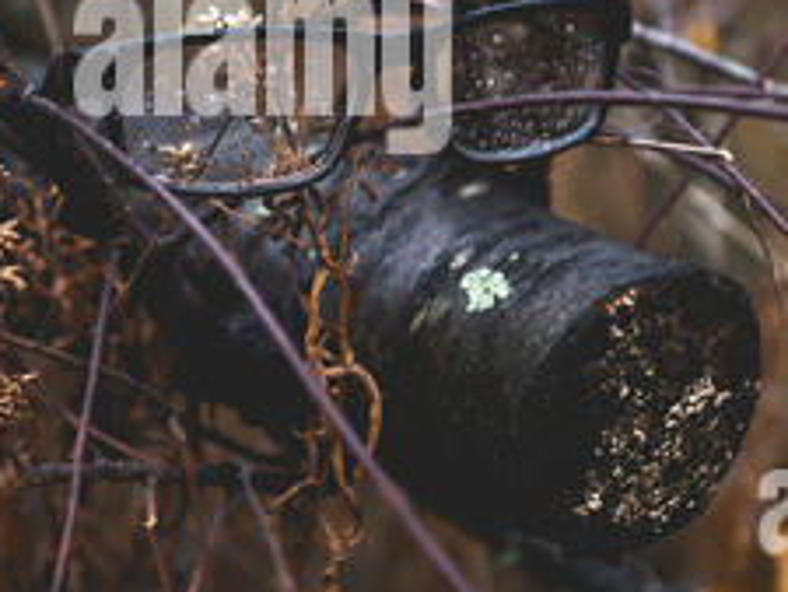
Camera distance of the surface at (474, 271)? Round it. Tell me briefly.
Approximately 20 in.

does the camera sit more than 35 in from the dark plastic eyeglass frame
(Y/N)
N.

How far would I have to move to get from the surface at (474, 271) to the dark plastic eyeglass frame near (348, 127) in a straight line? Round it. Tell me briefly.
Around 2 in, point to point.

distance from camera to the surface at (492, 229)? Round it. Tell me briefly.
Roughly 20 in from the viewpoint.

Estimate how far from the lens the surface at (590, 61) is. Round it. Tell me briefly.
Its depth is about 19 in.

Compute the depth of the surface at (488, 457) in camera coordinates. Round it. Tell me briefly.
The camera is 19 in from the surface at (488, 457).

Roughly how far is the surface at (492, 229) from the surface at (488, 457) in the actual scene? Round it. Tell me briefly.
~2 in

